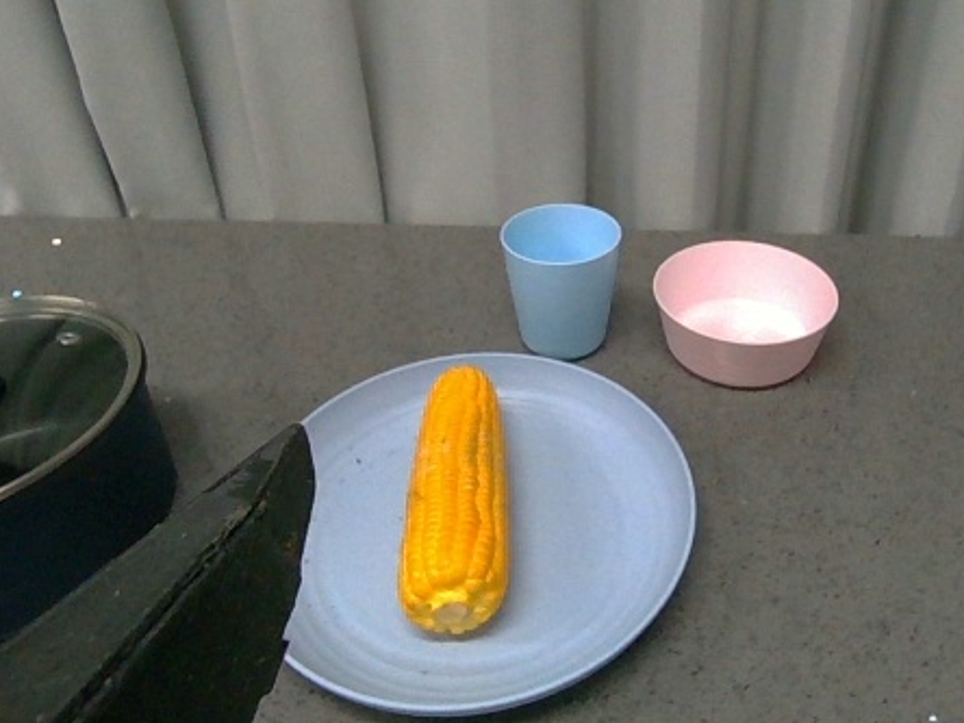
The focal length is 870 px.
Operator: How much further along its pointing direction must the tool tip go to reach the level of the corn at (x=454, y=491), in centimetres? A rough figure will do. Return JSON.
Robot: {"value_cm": 22}
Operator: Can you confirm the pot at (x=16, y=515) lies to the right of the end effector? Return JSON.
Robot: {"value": false}
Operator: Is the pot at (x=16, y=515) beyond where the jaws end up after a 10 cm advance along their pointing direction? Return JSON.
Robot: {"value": true}
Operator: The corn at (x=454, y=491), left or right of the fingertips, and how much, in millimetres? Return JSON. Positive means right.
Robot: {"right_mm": -68}
